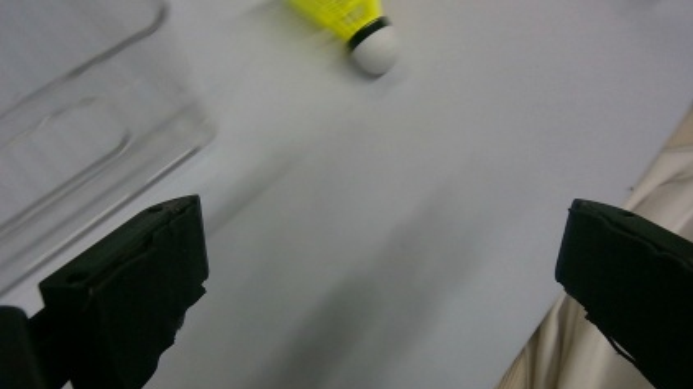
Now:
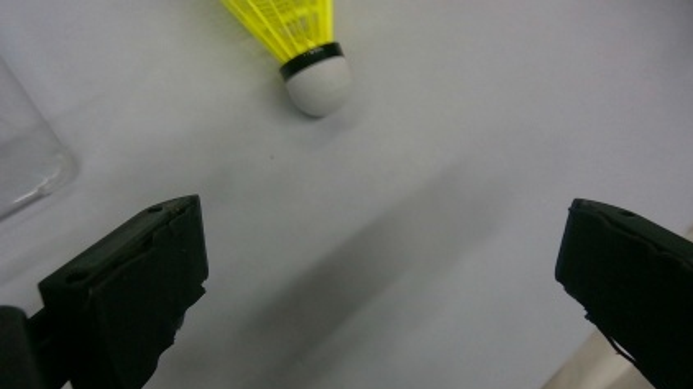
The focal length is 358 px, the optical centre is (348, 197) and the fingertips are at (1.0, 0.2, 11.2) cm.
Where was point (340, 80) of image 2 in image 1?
[391, 42]
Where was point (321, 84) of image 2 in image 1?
[377, 46]
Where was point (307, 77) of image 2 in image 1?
[367, 43]
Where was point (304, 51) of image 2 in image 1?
[361, 27]
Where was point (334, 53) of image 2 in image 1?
[383, 24]
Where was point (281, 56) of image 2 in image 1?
[346, 36]
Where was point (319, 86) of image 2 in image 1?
[377, 48]
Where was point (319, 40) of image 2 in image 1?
[370, 17]
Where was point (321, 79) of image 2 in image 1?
[377, 43]
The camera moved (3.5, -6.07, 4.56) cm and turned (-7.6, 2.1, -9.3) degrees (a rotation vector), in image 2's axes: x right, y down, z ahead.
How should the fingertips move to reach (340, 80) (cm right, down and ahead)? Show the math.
Same point in image 1: (391, 42)
Lens distortion: small
With the camera's turn undone = (391, 42) rotated by (7.6, -2.1, 9.3) degrees = (410, -8)
Shift in y = -8 - 80 = -88 px
Pixels from centre = -8 - 197 = -205 px
Depth = (focal length * move down - pixels from centre * move ahead) / shift = (358 * (-6.07) - (-205) * 4.56) / (-88) = (-2173.06 - (-934.8)) / (-88) = -1238.26 / (-88) = 14.1 cm
Right of the camera = (x - centre x) * depth / focal length = (340 - 348) * 14.1 / 358 = -0.3 cm
Down from the camera = (y - centre y) * depth / focal length = (80 - 197) * 14.1 / 358 = -4.6 cm
Offset = (right, down, depth) - fingertips = (-0.3, -4.6, 14.1) - (1.0, 0.2, 11.2) = (-1.3, -4.8, 2.9) cm
Would closing now pinch that exact spot? no
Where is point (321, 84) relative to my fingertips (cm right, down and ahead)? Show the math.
Same point in image 1: (377, 46)
Lens distortion: small
With the camera's turn undone = (377, 46) rotated by (7.6, -2.1, 9.3) degrees = (395, -6)
Shift in y = -6 - 84 = -90 px
Pixels from centre = -6 - 197 = -203 px
Depth = (focal length * move down - pixels from centre * move ahead) / shift = (358 * (-6.07) - (-203) * 4.56) / (-90) = (-2173.06 - (-925.68)) / (-90) = -1247.38 / (-90) = 13.9 cm
Right of the camera = (x - centre x) * depth / focal length = (321 - 348) * 13.9 / 358 = -1.0 cm
Down from the camera = (y - centre y) * depth / focal length = (84 - 197) * 13.9 / 358 = -4.4 cm
Offset = (right, down, depth) - fingertips = (-1.0, -4.4, 13.9) - (1.0, 0.2, 11.2) = (-2.0, -4.6, 2.7) cm
Would closing now pinch that exact spot? no
